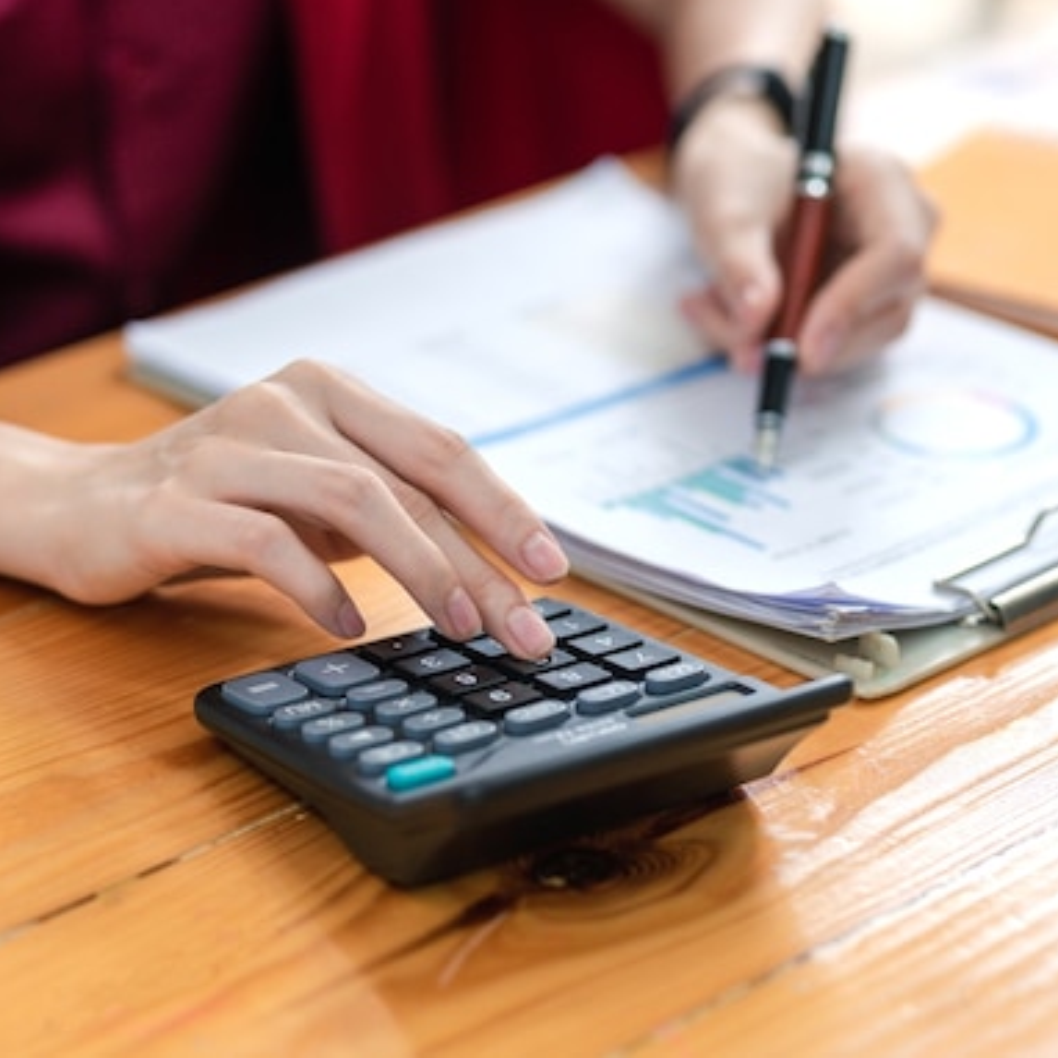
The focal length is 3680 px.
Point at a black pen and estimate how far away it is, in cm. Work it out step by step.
Position in the image: (801, 245)
Endpoints: (763, 466), (835, 34)
Span in pixels = √((835 − 763)² + (466 − 34)²) = 438 px
Actual span ≈ 12.9 cm
Distance from the camera = focal length × actual span ÷ span in pixels = 3680 × 12.9 ÷ 438 = 108.4 cm
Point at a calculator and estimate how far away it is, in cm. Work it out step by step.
Position in the image: (505, 738)
Endpoints: (206, 727), (848, 699)
Span in pixels = √((848 − 206)² + (727 − 699)²) = 643 px
Actual span ≈ 14.8 cm
Distance from the camera = focal length × actual span ÷ span in pixels = 3680 × 14.8 ÷ 643 = 84.7 cm
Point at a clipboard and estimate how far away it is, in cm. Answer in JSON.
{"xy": [682, 438], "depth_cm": 102.8}
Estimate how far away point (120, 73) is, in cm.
122.4
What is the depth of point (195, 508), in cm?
91.2
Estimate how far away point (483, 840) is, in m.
0.833
